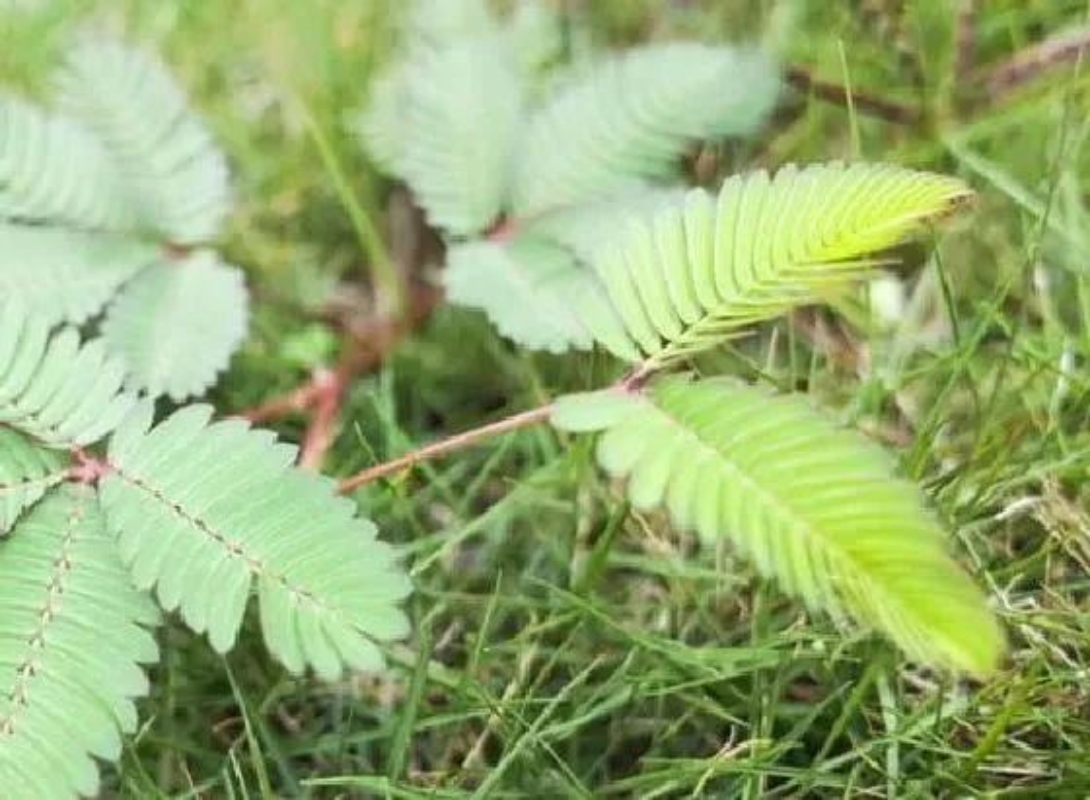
Judging by the image, how wide do you think the green leaflet @ (x=795, y=507) is in millimeters?

14

What's the distance to the green leaflet @ (x=795, y=507) from the camera position in millimeters?

203

What does the green leaflet @ (x=795, y=507) measure lengthwise in millimeters?

43

